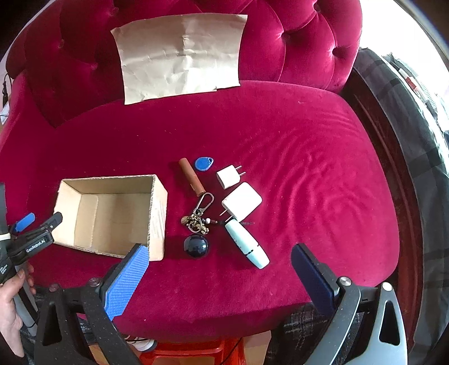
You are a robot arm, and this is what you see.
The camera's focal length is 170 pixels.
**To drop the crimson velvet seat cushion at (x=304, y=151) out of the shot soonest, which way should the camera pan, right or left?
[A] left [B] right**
[A] left

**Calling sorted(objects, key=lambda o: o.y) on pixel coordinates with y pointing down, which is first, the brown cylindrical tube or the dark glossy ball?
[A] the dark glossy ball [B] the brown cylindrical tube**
[B] the brown cylindrical tube

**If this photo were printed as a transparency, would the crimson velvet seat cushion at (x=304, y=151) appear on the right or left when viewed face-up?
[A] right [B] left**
[A] right

